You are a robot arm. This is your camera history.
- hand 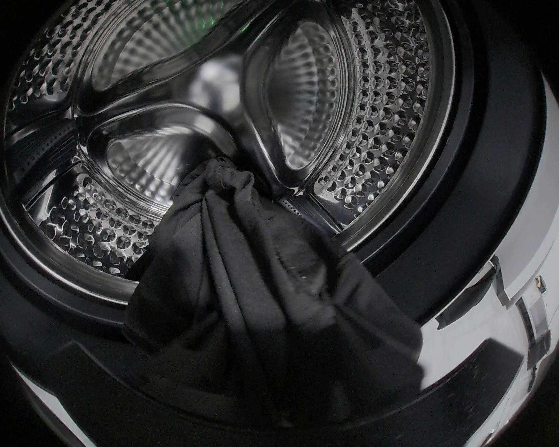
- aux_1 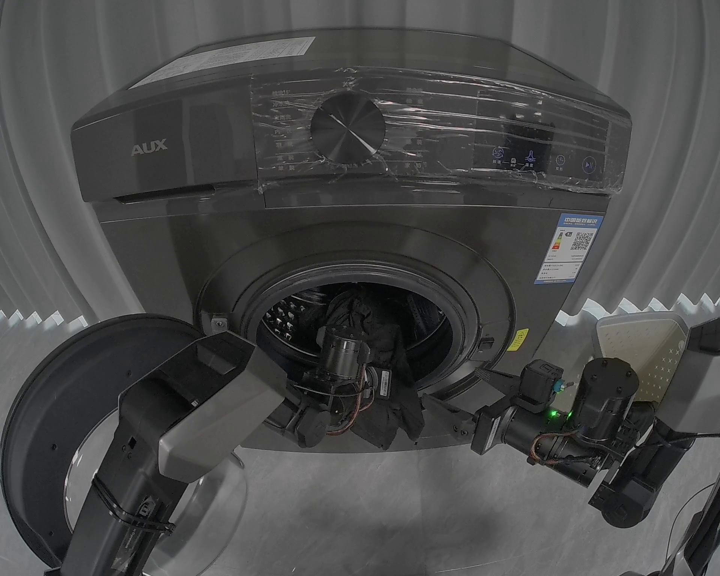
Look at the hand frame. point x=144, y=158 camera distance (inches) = 7.2
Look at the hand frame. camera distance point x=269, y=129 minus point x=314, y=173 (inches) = -4.1
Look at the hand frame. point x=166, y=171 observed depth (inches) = 8.6
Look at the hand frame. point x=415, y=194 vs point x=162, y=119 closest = point x=415, y=194
